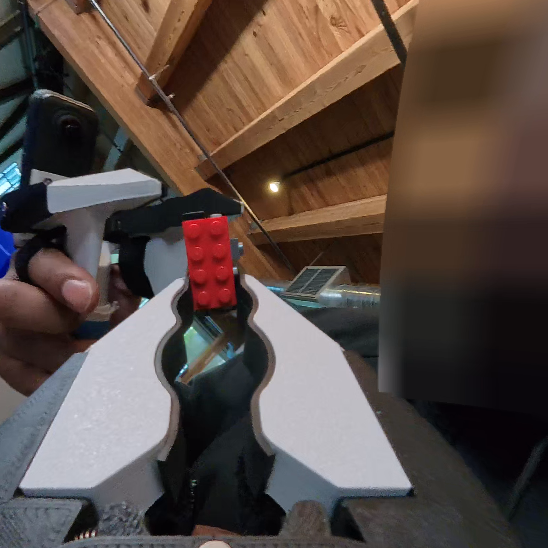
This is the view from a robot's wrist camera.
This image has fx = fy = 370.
Operator: How far away does the point at [362, 164] sit from the point where this was shot (feet)? Use a full sentence.
Robot: The distance from the camera to the point at [362, 164] is 12.1 ft.
Operator: From where the camera stands, is the point at [7, 0] or the point at [223, 14] closer? Use a full sentence.
Robot: Out of the point at [7, 0] and the point at [223, 14], closest to the camera is the point at [223, 14].
Operator: Depth of the point at [315, 284] from the viewer (feet)? Use a full sentence.
Robot: The estimated depth of the point at [315, 284] from the camera is 13.0 ft.
Operator: Give the depth of the point at [288, 1] relative to the camera. In feet, please. Use a full sentence.
Robot: The camera is separated from the point at [288, 1] by 10.1 ft.
Operator: Guess how far the point at [363, 147] is from the lens. In feet, please. Use a full sentence.
Robot: The depth of the point at [363, 147] is 11.6 ft.
Operator: Check: the point at [240, 147] nearer than 7.1 ft to camera? Yes or no?
Robot: No
Operator: Measure how far the point at [223, 14] and the point at [362, 164] are from each other. In feet, please. Use a full sentence.
Robot: The Euclidean distance from the point at [223, 14] to the point at [362, 164] measures 6.0 ft.
